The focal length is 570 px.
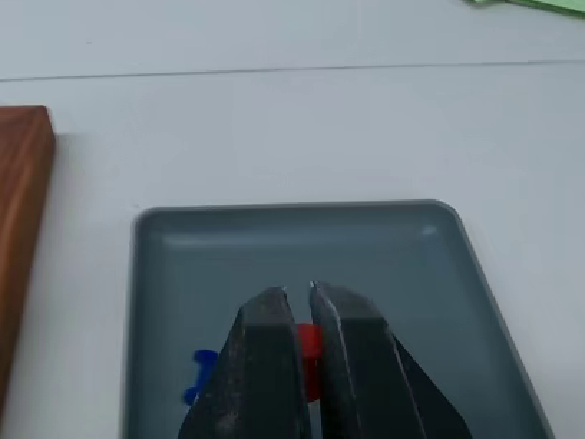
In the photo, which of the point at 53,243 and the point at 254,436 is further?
the point at 53,243

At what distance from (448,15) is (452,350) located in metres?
0.202

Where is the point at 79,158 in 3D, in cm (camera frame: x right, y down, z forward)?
(-7.4, -2.1, 19.3)

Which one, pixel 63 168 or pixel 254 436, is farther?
pixel 63 168

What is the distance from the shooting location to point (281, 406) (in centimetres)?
6.4

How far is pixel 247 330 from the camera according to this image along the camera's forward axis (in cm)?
7.6

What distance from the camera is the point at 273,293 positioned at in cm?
8.9

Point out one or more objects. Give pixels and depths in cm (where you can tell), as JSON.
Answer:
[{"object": "blue pin", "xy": [204, 373]}, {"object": "red pushpin", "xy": [306, 350]}, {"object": "grey tray", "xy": [469, 330], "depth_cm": 16.9}]

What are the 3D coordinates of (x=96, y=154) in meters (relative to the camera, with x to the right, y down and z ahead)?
(-0.069, -0.023, 0.196)

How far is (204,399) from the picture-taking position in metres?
0.068

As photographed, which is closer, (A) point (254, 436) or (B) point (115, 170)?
(A) point (254, 436)

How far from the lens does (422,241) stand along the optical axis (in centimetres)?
18.9

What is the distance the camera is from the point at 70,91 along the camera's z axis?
0.737 ft

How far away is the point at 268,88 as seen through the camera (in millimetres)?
244

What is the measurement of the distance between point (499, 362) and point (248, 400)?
117mm

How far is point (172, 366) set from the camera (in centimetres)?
14.1

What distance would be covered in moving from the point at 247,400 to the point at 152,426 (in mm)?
79

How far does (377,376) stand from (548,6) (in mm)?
303
